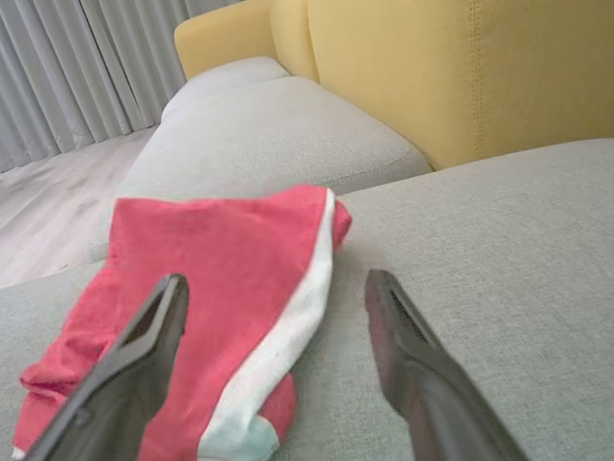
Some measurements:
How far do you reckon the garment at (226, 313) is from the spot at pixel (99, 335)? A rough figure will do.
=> approx. 9 centimeters
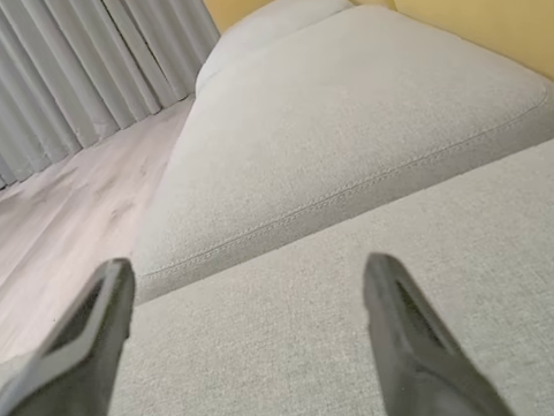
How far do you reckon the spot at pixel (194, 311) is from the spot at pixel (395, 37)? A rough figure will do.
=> approx. 72 centimeters
